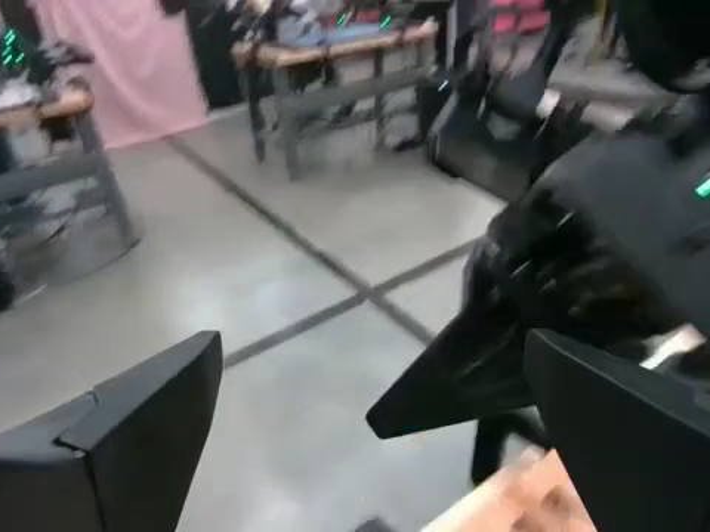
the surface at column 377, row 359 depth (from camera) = 1.7 m
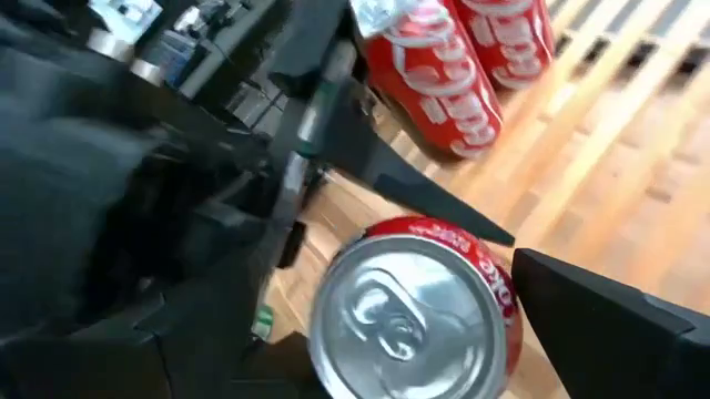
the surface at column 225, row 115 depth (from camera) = 0.9 m
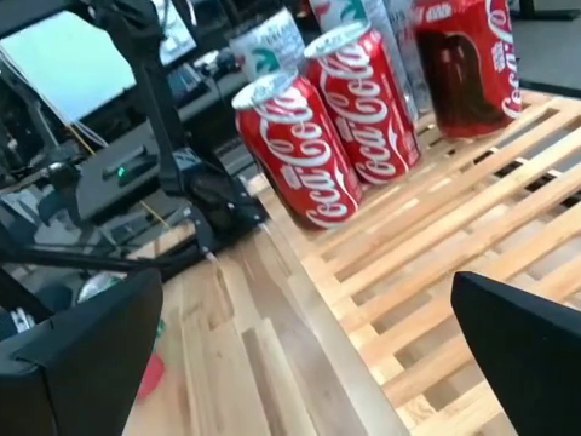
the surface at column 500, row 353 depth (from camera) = 0.1 m
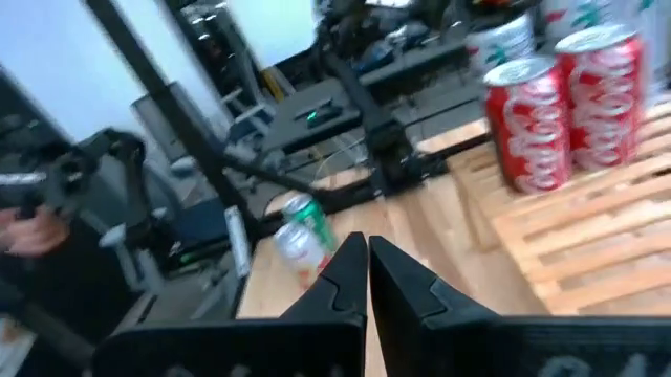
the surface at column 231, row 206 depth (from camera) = 0.8 m
